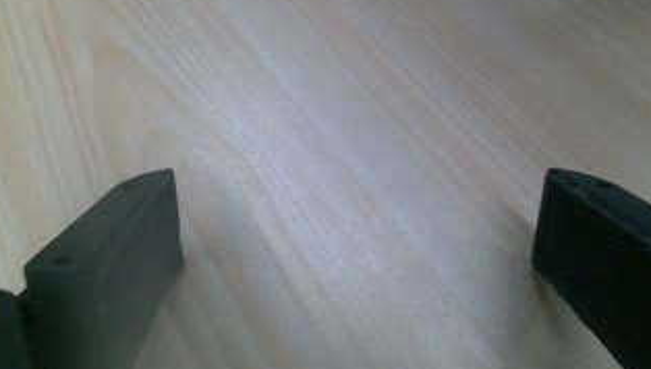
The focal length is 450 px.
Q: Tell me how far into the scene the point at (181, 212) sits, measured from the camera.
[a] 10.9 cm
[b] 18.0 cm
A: a
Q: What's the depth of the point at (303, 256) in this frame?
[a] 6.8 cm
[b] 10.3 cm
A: b
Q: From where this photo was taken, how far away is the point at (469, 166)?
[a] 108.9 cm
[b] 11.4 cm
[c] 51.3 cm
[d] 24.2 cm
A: b
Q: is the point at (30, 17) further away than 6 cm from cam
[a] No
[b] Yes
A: b
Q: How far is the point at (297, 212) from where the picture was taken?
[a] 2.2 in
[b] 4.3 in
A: b
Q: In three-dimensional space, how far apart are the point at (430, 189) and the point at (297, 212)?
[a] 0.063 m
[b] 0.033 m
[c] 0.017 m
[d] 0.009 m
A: b
